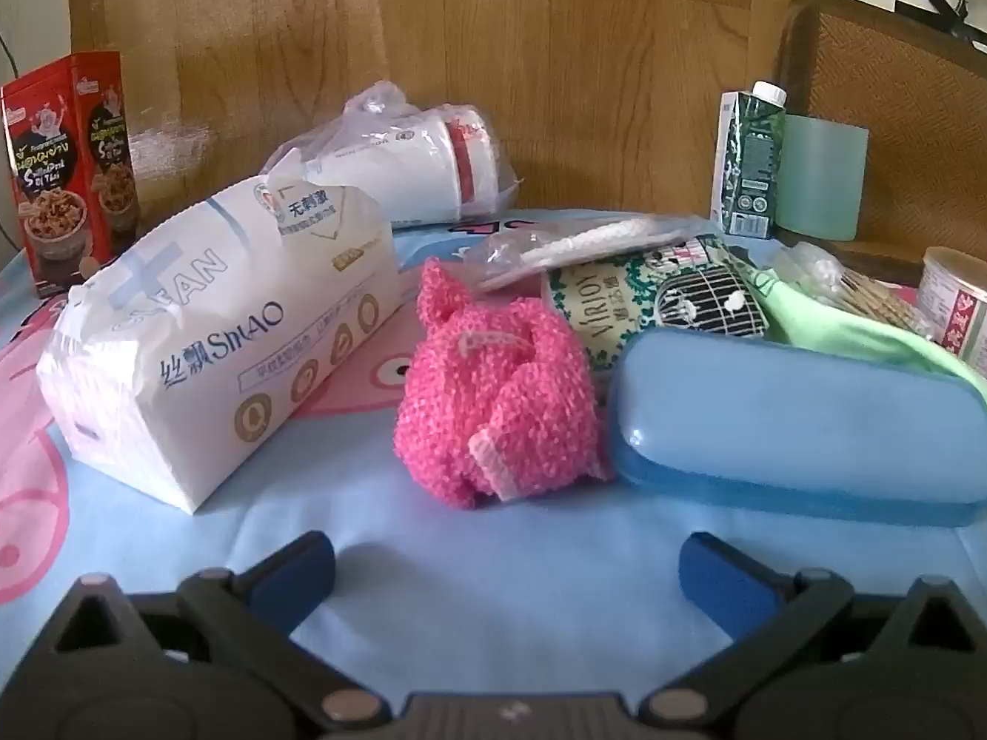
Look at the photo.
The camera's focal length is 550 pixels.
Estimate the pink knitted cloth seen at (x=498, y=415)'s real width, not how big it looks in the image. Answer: 51 mm
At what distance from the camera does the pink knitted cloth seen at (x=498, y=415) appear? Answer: 135 mm
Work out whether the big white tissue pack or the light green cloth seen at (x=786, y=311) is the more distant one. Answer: the light green cloth
